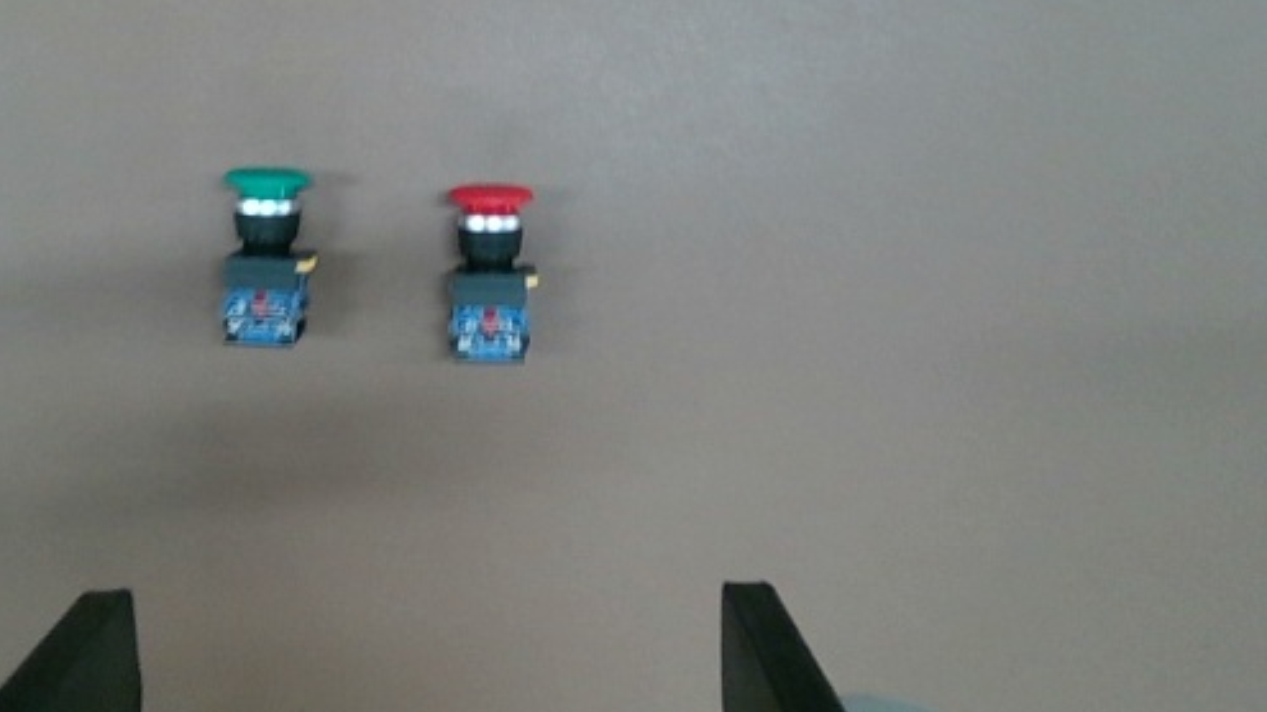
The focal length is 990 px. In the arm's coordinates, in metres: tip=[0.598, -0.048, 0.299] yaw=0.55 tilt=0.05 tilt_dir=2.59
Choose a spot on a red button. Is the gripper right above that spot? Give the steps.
Red button: pixel (490, 280)
Spot straight below the gripper: (479, 332)
Offset right in the image ≈ 0.005 m
Offset up in the image ≈ 0.024 m
Image right, in the arm's axes = (cos(yaw), sin(yaw)) = (cos(0.55), sin(0.55)) = (0.853, 0.523)
Image up, in the arm's axes = (-sin(yaw), cos(yaw)) = (-0.523, 0.853)
Move = offset right × image right + offset up × image up = 0.005 × (0.853, 0.523) + 0.024 × (-0.523, 0.853) = (-0.008, 0.023) m
New position = tip + move = (0.598, -0.048) + (-0.008, 0.023) = (0.590, -0.025) m
Length of the move = √((-0.008)² + 0.023²) = 0.024 m
Lined up (within 0.02 m)? 0.024 ≥ 0.02, so no
